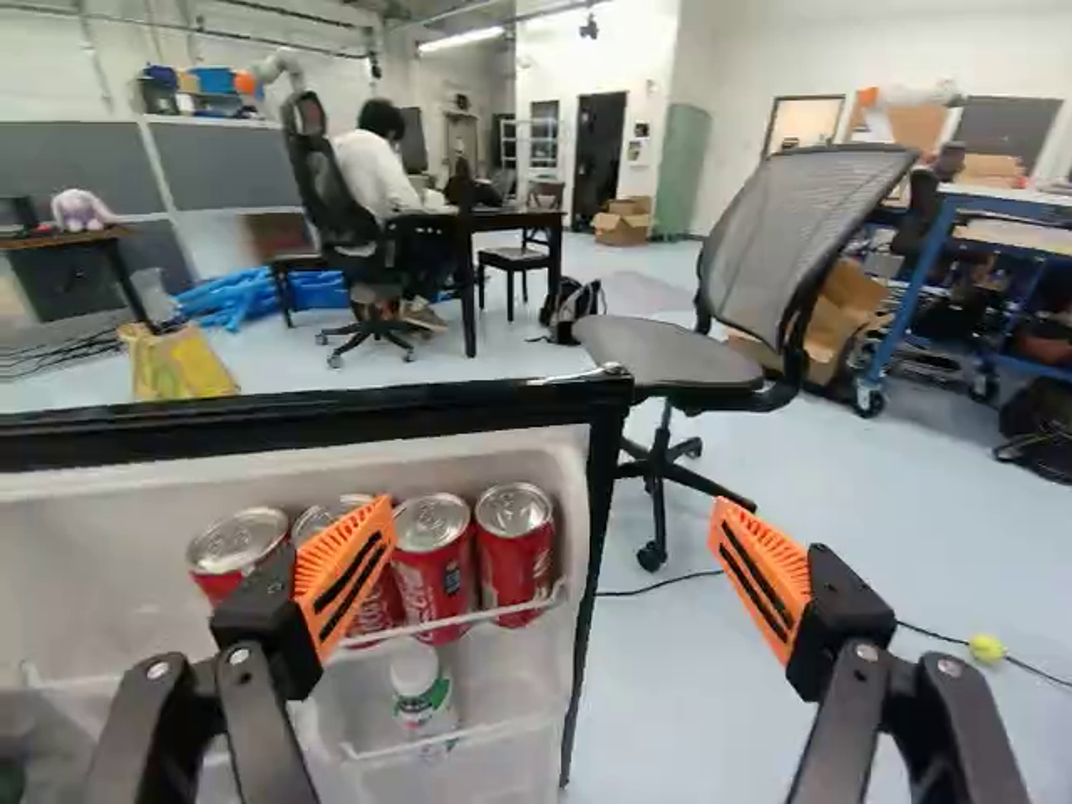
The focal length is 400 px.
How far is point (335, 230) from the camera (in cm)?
204.8
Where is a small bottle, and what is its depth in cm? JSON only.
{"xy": [422, 685], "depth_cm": 33.8}
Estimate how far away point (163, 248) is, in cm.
259.3
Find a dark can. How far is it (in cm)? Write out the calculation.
Pixel: (515, 511)
Endpoints: (511, 483), (521, 601)
Span in pixels = sqrt((521 - 511)**2 + (601 - 483)**2) = 118 px
Real span ~ 8.4 cm
Distance from the camera = focal length * real span / span in pixels = 400 * 8.4 / 118 = 28.5 cm
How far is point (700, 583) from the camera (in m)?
1.10
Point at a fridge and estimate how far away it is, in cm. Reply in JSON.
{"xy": [109, 489], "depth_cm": 23.5}
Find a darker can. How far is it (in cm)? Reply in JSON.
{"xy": [228, 551], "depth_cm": 23.9}
